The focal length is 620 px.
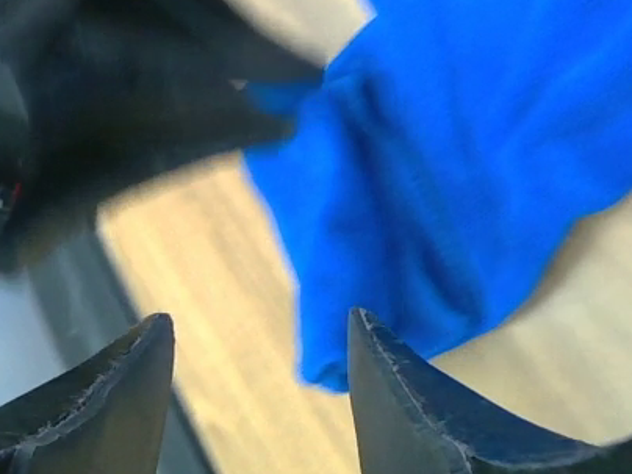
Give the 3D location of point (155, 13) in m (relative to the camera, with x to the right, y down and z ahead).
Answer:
(-0.050, -0.069, 0.188)

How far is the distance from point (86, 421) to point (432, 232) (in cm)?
21.1

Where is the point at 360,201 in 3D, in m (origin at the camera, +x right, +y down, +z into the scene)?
(0.019, -0.015, 0.269)

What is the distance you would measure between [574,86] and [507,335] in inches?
3.97

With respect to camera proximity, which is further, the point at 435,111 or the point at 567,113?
the point at 435,111

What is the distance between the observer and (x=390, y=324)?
0.270 metres

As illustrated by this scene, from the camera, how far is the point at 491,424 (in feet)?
0.264

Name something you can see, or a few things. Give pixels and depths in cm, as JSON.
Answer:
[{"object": "blue towel", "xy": [529, 99], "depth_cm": 24.1}]

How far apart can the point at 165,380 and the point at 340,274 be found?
0.457 feet

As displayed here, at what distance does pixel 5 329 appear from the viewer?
634 mm

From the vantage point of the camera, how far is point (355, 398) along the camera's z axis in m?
0.134

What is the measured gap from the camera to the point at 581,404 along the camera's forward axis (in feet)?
0.791

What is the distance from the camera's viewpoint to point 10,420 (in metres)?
0.080

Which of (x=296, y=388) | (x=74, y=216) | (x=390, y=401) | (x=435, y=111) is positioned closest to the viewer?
(x=390, y=401)

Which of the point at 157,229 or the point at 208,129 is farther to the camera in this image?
the point at 157,229

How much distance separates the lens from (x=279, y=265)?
0.347 meters

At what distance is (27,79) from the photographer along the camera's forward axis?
135mm

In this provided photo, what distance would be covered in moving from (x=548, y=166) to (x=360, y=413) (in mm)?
151
